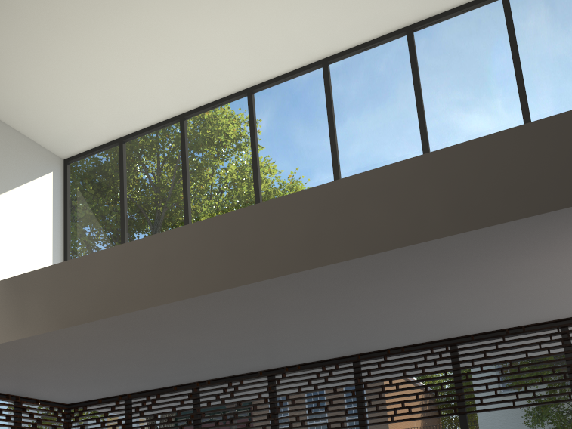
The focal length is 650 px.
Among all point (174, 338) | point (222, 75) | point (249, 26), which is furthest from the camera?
point (222, 75)

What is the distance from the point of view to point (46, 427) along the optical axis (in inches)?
264

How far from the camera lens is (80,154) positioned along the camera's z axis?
8315mm

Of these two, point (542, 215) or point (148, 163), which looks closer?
point (542, 215)

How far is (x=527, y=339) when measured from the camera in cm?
529

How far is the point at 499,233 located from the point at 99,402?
4.94 m

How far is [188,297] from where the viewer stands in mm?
4067

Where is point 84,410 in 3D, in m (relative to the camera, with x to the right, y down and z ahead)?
(-2.24, 2.13, 6.86)

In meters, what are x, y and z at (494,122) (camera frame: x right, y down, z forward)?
(1.83, -0.77, 6.20)

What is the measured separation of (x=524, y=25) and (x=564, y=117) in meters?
3.23

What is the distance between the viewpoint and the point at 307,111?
7.11 meters

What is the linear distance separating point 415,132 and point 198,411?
3.40m

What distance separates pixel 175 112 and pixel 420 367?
4098 mm

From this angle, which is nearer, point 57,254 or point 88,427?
point 88,427

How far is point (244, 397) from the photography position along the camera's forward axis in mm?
6195

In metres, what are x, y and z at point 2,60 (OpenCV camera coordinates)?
(-2.78, -1.48, 6.75)

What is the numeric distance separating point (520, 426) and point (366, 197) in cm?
262

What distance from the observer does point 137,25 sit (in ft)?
21.4

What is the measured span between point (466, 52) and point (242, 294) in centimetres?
369

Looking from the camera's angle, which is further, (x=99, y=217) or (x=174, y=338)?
(x=99, y=217)

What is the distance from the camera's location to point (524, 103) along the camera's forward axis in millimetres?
6123

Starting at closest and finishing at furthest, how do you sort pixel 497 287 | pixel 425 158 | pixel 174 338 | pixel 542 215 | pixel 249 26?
pixel 542 215 → pixel 425 158 → pixel 497 287 → pixel 174 338 → pixel 249 26

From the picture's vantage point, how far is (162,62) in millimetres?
7024
